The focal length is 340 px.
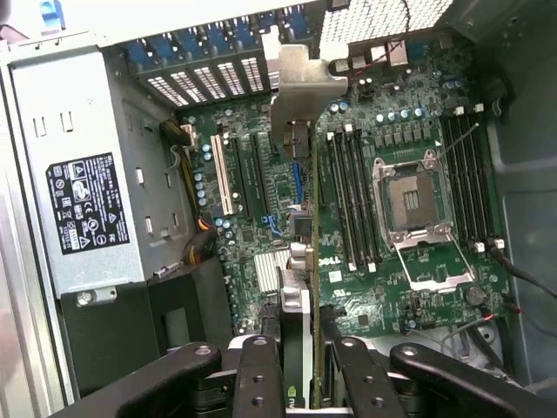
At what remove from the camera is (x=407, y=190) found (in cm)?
37.6

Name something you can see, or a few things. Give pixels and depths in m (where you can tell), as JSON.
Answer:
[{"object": "gpu", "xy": [296, 261]}, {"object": "grey power supply", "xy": [87, 200], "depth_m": 0.244}, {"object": "open CPU socket", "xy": [416, 200], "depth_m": 0.377}]

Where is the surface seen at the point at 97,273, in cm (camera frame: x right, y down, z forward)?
(-13.0, 4.3, 24.5)

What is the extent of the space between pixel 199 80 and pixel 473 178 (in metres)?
0.30

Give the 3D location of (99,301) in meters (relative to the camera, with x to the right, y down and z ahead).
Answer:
(-0.129, 0.064, 0.246)

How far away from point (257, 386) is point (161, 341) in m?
0.20

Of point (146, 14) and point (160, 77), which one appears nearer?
point (146, 14)

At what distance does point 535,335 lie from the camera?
35.2cm

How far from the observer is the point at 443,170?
376mm

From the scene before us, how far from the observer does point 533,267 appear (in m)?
0.34

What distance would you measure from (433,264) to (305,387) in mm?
297

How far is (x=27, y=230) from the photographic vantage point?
9.67 inches

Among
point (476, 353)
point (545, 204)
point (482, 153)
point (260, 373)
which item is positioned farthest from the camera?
point (476, 353)

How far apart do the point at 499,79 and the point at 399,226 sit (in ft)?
0.58

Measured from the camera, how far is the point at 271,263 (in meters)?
0.38

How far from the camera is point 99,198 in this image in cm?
24.3

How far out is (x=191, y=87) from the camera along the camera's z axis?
327 millimetres

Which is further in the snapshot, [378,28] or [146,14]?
[378,28]
